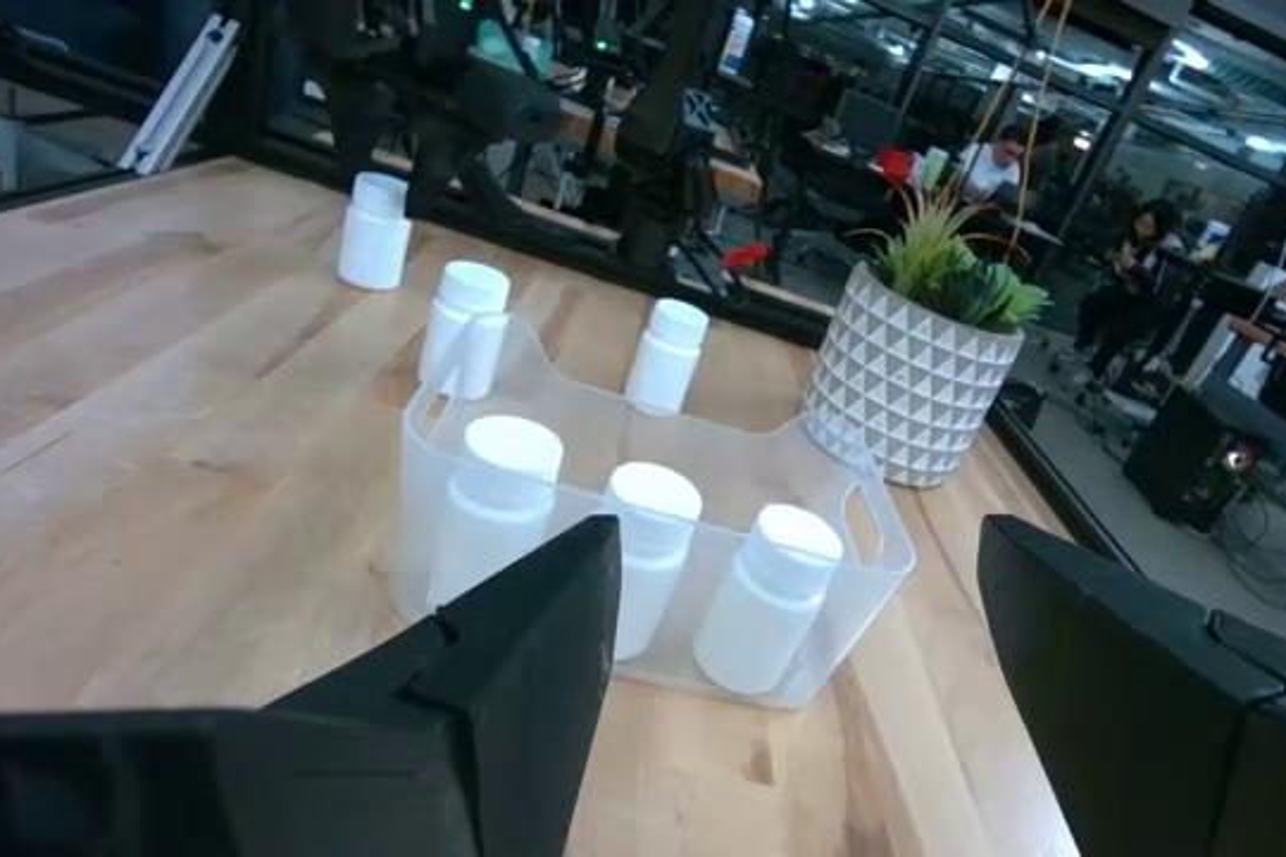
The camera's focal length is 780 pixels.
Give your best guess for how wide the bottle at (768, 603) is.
I'd put it at 3.8 cm.
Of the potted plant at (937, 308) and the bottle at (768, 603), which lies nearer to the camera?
the bottle
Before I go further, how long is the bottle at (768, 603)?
7.8 cm.
